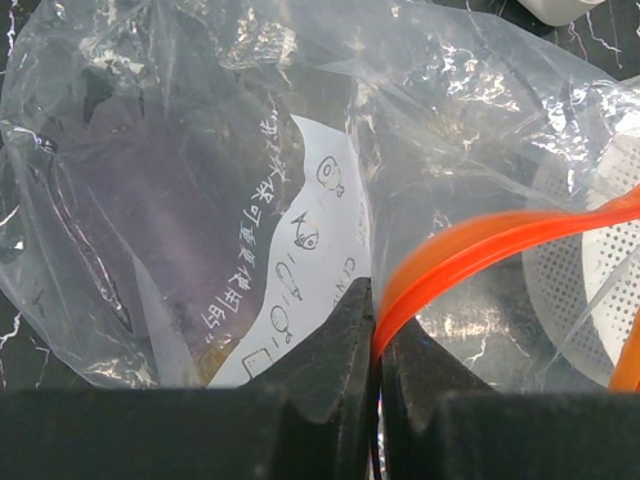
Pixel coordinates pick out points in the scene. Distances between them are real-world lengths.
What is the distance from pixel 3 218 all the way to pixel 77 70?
82 millimetres

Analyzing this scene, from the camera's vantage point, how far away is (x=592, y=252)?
0.255m

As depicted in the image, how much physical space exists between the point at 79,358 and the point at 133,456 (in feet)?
0.940

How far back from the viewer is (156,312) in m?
0.274

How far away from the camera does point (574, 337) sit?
28.2cm

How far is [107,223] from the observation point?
0.910ft

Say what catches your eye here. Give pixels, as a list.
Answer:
- zip-top bag (196, 144)

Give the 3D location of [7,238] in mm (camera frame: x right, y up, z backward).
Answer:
(-152, 1, -290)

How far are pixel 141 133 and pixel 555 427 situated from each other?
0.260 meters

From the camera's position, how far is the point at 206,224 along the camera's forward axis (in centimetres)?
25.8

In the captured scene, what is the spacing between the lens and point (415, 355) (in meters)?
0.090

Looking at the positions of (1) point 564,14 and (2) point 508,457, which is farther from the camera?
(1) point 564,14

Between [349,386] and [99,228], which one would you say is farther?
[99,228]

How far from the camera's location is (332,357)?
9.1 centimetres

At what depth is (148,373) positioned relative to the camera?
0.286 m

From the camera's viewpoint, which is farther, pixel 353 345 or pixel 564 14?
pixel 564 14

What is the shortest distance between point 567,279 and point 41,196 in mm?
263

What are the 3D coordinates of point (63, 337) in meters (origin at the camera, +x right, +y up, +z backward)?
(-0.126, -0.048, -0.293)
